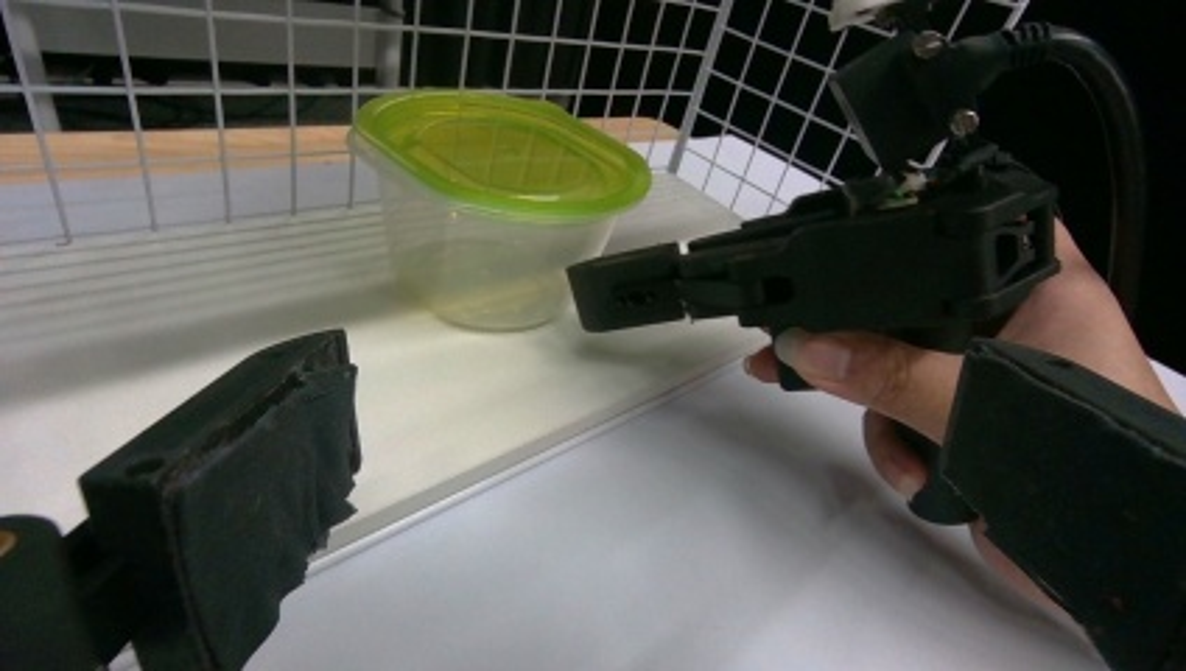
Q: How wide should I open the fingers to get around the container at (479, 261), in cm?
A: I'd put it at 9.4cm.
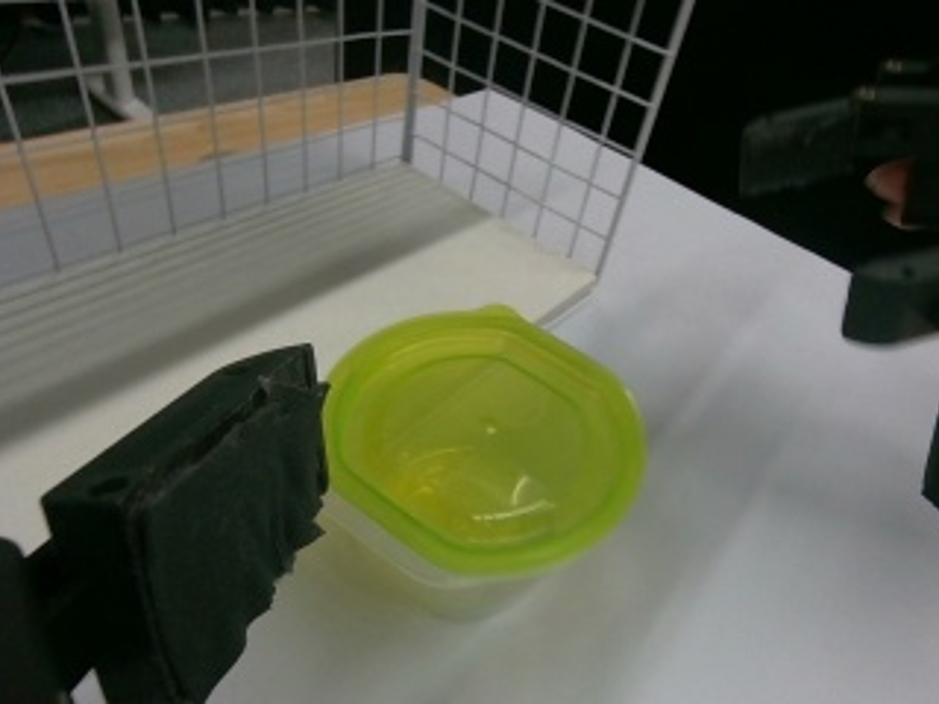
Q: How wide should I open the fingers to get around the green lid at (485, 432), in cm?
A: I'd put it at 10.0cm.
